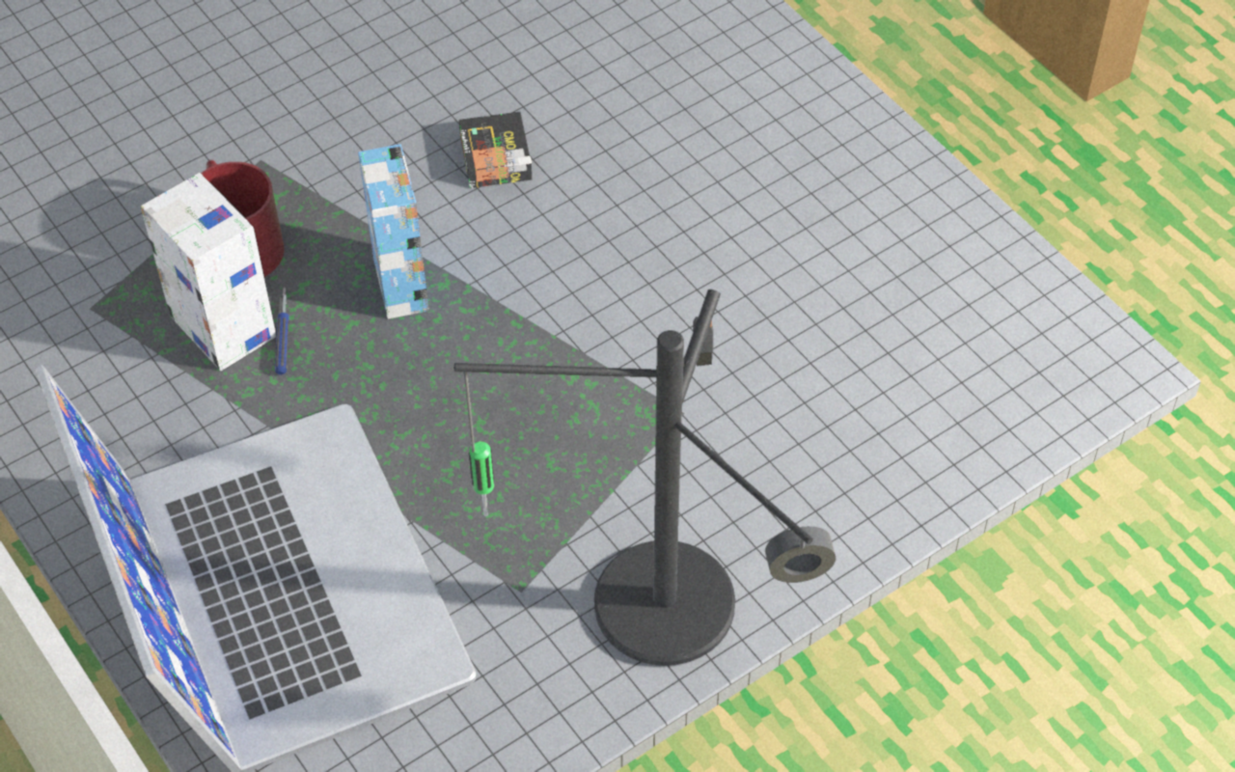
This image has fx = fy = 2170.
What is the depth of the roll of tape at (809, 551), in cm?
178.1
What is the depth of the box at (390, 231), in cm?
217.0
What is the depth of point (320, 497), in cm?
216.0
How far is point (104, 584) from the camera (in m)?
2.115
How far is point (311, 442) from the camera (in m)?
2.200
